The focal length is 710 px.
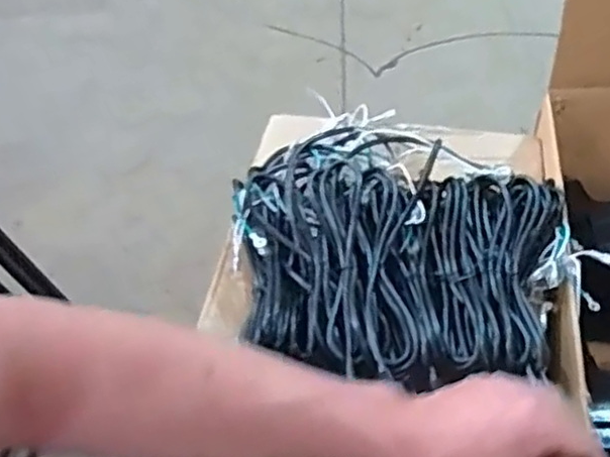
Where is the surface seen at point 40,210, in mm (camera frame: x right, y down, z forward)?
(-720, -46, 2100)

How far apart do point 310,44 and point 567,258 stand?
219.0 centimetres

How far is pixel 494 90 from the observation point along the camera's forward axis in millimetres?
2347

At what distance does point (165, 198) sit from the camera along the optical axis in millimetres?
2131

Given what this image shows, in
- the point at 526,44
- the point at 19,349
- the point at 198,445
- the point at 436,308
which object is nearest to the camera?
the point at 19,349

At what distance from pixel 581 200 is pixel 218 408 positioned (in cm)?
67.4

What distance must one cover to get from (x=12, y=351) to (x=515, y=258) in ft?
1.53

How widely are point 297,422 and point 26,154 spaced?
2267 millimetres

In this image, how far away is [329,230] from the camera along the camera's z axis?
739 millimetres

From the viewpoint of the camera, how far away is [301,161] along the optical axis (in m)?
0.79

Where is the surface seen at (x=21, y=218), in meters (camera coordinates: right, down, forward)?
(-0.771, -0.023, 2.101)

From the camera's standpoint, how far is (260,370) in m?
0.47

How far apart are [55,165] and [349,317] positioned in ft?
6.71

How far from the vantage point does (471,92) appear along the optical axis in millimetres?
2388

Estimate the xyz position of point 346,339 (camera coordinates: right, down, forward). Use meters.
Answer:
(0.040, 0.103, 0.653)

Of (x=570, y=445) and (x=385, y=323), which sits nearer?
(x=570, y=445)

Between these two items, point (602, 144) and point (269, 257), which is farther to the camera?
point (602, 144)

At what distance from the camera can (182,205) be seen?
211.8 cm

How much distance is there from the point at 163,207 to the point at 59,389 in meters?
1.73

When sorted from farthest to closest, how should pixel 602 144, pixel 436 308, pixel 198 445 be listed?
pixel 602 144 > pixel 436 308 > pixel 198 445

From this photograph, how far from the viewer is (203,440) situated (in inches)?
17.95

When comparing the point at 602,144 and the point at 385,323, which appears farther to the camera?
the point at 602,144

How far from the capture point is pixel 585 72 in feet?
2.88
